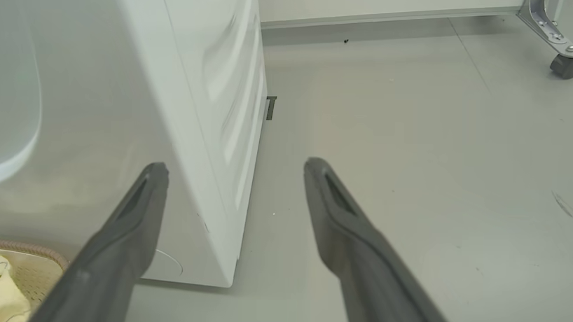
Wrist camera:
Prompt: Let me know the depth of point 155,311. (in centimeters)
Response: 47 cm

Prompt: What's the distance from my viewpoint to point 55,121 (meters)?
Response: 0.24 m

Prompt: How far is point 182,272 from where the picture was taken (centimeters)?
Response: 44 cm

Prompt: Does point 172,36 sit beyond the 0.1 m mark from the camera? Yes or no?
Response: Yes

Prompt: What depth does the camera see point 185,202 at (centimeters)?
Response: 31 cm

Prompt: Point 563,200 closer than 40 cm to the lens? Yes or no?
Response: No

